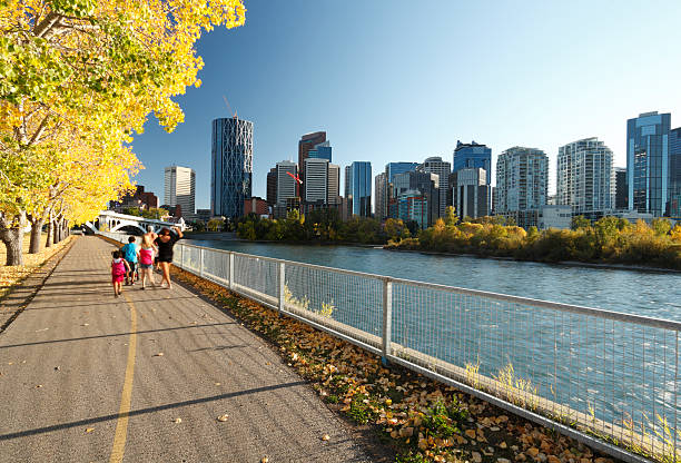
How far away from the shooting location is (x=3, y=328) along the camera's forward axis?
6965mm

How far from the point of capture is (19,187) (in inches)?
406

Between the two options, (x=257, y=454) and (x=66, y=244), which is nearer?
(x=257, y=454)

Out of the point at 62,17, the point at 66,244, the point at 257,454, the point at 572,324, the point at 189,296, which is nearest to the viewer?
the point at 257,454

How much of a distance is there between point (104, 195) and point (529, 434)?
27078 mm

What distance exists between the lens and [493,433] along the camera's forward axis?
370 cm

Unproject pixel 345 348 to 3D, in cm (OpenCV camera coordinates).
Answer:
(9, 204, 615)

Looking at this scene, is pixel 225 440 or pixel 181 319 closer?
pixel 225 440

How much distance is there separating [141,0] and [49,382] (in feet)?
26.7

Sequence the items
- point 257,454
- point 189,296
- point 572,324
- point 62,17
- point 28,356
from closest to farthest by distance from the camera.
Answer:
point 257,454, point 572,324, point 28,356, point 62,17, point 189,296

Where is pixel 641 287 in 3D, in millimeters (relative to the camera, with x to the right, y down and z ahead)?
(31141, 5814, 36625)

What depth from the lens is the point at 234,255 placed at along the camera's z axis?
11141 mm

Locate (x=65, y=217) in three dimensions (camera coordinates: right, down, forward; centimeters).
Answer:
(-3080, -156, 3959)

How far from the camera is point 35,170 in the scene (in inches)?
372

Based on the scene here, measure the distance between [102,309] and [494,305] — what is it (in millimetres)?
8831

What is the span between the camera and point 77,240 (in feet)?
168

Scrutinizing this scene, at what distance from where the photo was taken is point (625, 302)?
29234 millimetres

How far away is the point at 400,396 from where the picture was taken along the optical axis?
4504 millimetres

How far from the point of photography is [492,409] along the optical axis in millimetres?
4148

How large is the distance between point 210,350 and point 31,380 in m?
2.28

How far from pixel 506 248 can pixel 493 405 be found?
71.3 m

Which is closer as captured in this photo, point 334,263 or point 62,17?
point 62,17

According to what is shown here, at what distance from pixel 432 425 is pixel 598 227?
75.8 meters
